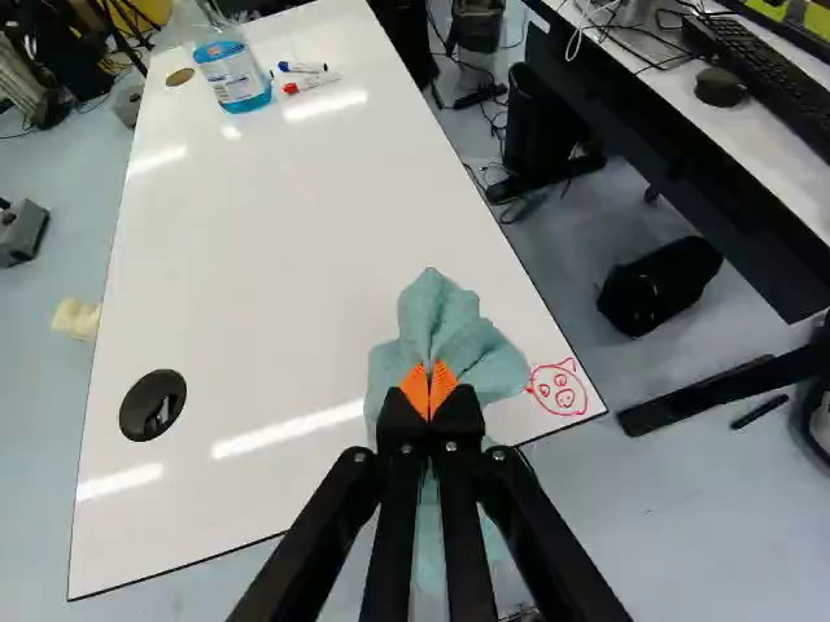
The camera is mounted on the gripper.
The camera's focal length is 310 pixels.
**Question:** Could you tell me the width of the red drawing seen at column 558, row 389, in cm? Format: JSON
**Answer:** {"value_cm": 5.2}

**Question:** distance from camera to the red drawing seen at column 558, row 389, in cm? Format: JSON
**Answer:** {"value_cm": 33.4}

